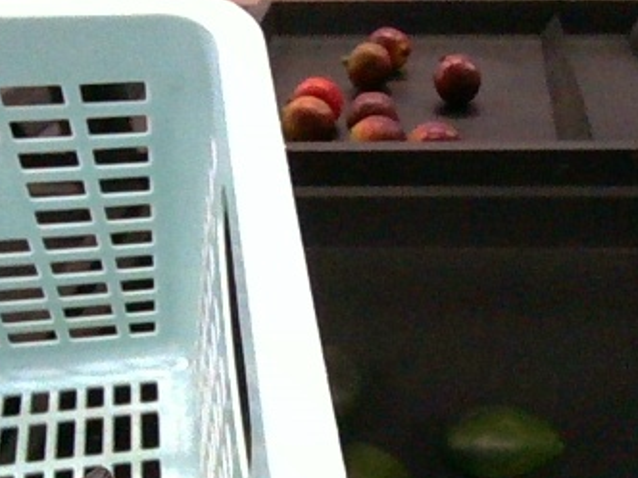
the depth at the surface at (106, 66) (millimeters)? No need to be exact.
314
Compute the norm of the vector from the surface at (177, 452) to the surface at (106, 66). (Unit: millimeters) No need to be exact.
182
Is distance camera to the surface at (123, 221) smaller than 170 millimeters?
no
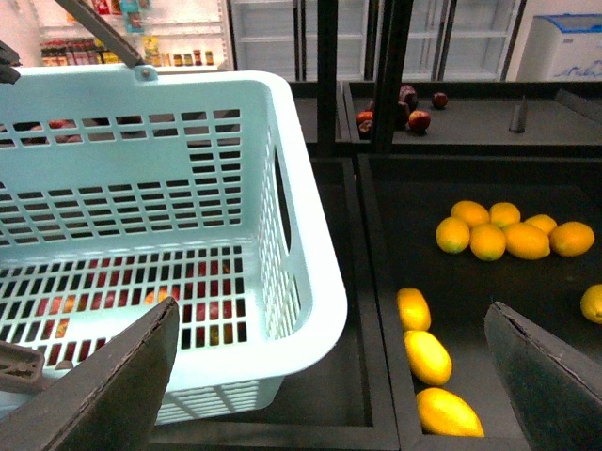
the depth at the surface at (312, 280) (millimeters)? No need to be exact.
207
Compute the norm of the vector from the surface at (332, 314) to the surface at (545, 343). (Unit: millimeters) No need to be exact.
122
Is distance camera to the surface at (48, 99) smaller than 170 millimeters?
no
